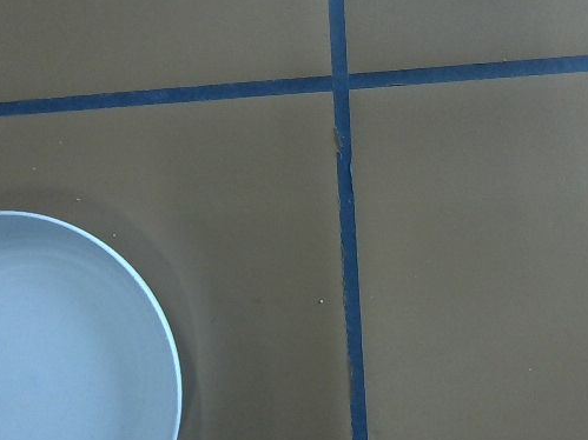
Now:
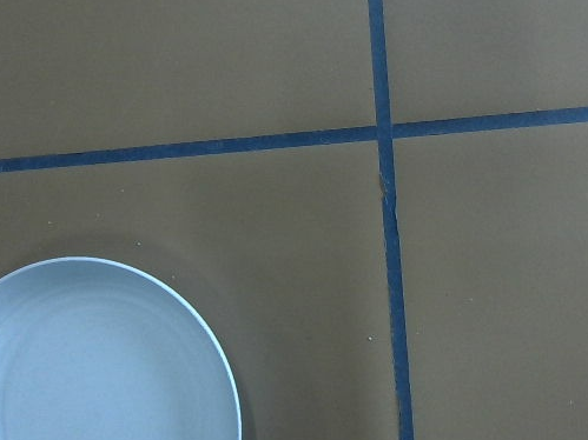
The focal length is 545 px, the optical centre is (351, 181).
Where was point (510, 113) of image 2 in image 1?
[475, 63]
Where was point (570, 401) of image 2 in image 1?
[530, 370]
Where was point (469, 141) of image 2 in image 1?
[430, 94]
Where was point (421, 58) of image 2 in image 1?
[381, 2]
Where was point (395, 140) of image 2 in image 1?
[351, 91]
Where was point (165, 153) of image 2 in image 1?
[106, 103]
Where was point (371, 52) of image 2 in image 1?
out of view
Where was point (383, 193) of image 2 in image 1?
[338, 148]
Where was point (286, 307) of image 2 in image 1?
[234, 268]
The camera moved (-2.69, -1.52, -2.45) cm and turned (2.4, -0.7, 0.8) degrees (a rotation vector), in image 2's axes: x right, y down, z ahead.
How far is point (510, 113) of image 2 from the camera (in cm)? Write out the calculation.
In image 1: (475, 63)
Lens distortion: small
Without the rotation = (475, 63) rotated by (-2.4, 0.7, -0.8) degrees = (479, 85)
Parallax in x = 479 - 510 = -31 px
Pixels from centre = 479 - 351 = 128 px
Depth = (focal length × move right - pixels from centre × move ahead) / parallax = (545 × (-2.69) - 128 × (-2.45)) / (-31) = (-1466.05 - (-313.6)) / (-31) = -1152.45 / (-31) = 37.2 cm
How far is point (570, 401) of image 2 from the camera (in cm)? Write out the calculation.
In image 1: (530, 370)
Lens distortion: small
Without the rotation = (530, 370) rotated by (-2.4, 0.7, -0.8) degrees = (543, 394)
Parallax in x = 543 - 570 = -27 px
Pixels from centre = 543 - 351 = 192 px
Depth = (focal length × move right - pixels from centre × move ahead) / parallax = (545 × (-2.69) - 192 × (-2.45)) / (-27) = (-1466.05 - (-470.4)) / (-27) = -995.65 / (-27) = 36.9 cm
